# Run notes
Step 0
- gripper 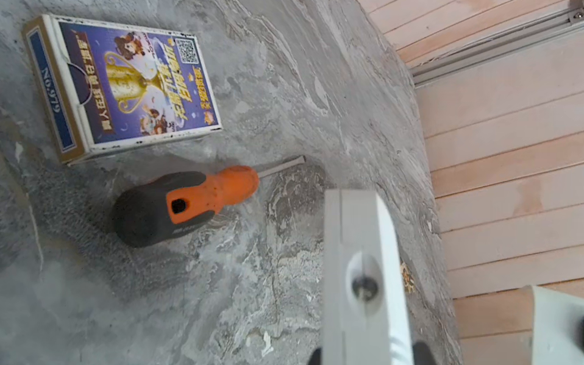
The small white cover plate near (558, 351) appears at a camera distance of 19 centimeters.
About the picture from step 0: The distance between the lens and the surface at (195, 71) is 26 centimeters.
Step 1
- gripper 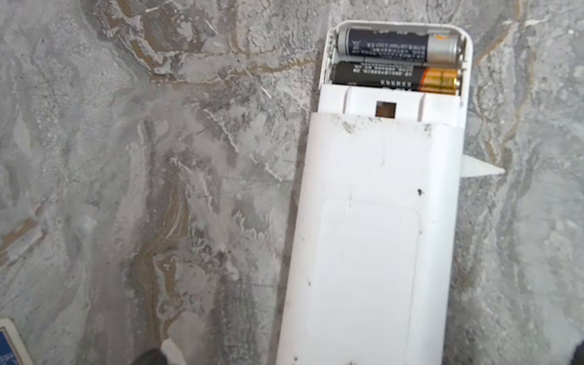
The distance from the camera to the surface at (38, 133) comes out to 21 centimeters.
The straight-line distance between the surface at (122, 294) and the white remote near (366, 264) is 11 centimeters.
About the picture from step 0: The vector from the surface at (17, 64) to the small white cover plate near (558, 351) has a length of 28 centimeters.
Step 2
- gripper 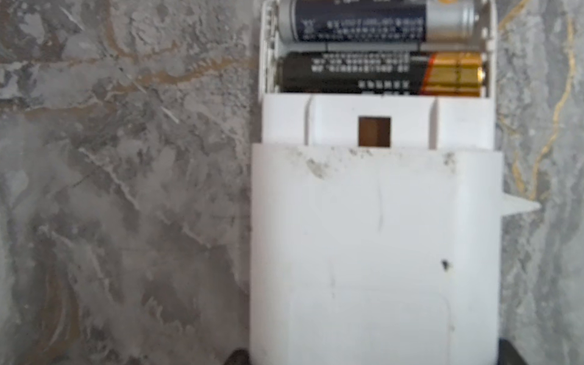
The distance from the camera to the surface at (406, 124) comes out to 8 centimeters.
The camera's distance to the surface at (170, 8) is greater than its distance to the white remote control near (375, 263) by 3 centimeters.
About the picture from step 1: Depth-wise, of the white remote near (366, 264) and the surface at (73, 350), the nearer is the white remote near (366, 264).
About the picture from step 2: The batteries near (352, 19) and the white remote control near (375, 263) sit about 5 centimeters from each other.
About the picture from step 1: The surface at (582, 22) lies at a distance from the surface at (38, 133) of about 23 centimeters.
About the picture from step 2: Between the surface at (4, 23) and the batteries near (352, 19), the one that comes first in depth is the batteries near (352, 19).
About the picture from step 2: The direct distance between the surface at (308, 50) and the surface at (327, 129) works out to 2 centimeters.
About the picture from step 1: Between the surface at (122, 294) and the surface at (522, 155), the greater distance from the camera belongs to the surface at (122, 294).
